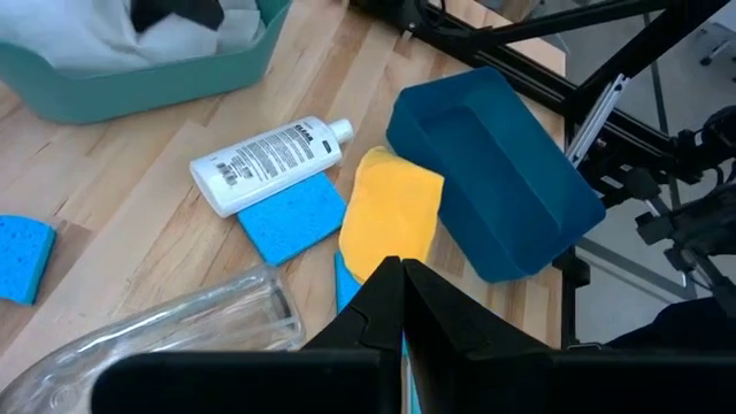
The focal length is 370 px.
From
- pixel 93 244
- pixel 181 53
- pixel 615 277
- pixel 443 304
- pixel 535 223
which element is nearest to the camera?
pixel 443 304

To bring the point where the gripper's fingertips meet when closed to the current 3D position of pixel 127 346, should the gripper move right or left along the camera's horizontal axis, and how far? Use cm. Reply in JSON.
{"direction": "left", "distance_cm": 17.5}

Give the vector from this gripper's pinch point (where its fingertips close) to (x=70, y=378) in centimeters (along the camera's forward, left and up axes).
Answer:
(12.3, 19.9, -8.7)

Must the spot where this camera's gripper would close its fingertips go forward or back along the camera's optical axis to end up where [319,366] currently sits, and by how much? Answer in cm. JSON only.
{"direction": "back", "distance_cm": 7.5}

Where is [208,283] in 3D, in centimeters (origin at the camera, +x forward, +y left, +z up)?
(34.0, 14.8, -6.7)

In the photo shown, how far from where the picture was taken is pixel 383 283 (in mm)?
86

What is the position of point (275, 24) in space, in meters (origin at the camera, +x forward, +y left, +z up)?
(0.392, 0.101, 0.197)

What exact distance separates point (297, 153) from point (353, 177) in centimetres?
8.0

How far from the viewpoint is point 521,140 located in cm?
52.4

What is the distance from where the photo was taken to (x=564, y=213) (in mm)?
511

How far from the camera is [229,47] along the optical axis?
0.400 metres

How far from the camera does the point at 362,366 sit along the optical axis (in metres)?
0.034

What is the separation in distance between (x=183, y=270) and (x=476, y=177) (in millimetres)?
376

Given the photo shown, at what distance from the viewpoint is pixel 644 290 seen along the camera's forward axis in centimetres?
173.6

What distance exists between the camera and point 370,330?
0.064 metres

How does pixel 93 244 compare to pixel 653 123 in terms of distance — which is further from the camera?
pixel 653 123

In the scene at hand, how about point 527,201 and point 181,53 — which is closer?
point 181,53

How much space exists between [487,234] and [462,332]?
13.70 inches

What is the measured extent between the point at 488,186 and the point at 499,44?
23.8 centimetres

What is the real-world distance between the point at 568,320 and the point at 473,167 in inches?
9.05

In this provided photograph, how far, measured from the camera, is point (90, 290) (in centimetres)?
30.7

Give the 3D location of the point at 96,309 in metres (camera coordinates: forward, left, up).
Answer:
(0.302, 0.225, -0.082)

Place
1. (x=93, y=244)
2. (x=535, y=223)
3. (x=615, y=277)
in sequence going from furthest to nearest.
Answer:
(x=615, y=277) > (x=535, y=223) > (x=93, y=244)

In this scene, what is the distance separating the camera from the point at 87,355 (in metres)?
0.238

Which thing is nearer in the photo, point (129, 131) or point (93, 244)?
point (93, 244)

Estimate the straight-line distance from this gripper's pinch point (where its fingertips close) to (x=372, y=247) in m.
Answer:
0.278

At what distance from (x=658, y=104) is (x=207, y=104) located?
3.025m
